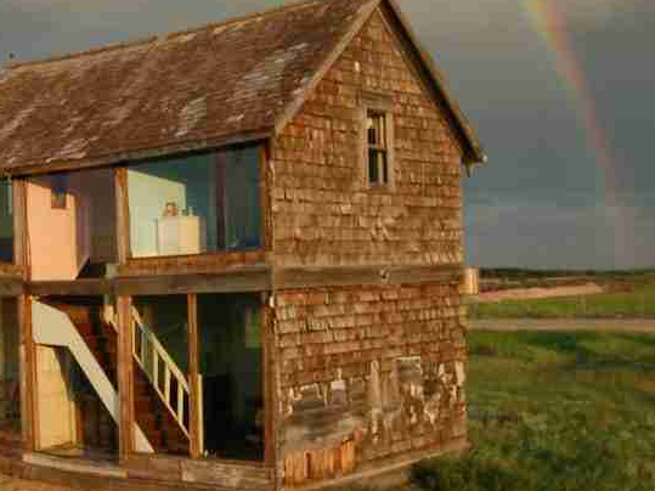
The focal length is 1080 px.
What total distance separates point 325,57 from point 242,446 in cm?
690

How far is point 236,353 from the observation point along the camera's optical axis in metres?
21.0

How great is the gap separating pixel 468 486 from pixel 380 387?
2.03 metres

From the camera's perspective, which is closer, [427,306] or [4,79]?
[427,306]

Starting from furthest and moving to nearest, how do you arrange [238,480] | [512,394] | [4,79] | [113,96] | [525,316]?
[525,316] > [512,394] > [4,79] > [113,96] > [238,480]

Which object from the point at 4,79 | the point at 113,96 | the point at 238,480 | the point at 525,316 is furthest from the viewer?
the point at 525,316

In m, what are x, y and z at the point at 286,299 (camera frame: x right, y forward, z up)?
(-0.59, 15.37, -0.76)

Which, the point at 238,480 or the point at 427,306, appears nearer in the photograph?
the point at 238,480

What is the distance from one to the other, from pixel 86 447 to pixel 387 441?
582 centimetres

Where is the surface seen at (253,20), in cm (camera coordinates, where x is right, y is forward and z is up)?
(-128, 1863, 386)

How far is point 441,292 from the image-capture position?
62.3ft

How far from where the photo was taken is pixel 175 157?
16193 millimetres

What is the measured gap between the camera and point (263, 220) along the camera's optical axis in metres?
15.3

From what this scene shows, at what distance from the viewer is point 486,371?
3373 centimetres

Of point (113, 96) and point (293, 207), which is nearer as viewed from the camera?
point (293, 207)

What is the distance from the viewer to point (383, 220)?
17.6 m

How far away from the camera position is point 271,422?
1504 cm

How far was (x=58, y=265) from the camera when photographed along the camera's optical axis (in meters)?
18.6

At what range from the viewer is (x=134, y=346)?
17012 mm

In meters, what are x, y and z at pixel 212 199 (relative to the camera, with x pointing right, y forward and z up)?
(-1.85, 17.35, 0.73)

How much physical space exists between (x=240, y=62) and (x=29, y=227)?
15.0 ft

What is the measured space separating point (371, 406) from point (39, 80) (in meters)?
9.49

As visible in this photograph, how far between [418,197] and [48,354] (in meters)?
7.04
